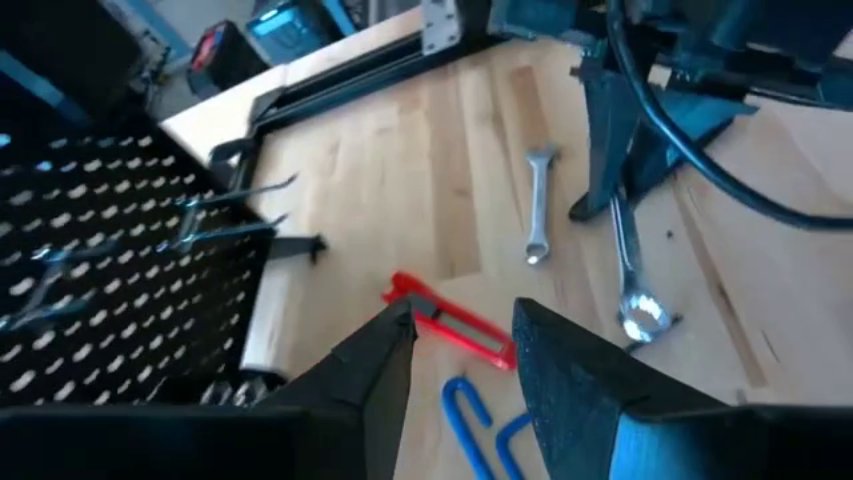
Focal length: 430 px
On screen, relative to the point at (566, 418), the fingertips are higher.
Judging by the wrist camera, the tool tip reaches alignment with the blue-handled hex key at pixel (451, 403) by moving down.
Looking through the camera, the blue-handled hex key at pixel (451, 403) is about 34 cm away.
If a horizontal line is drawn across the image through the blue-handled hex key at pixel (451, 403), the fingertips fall above it.
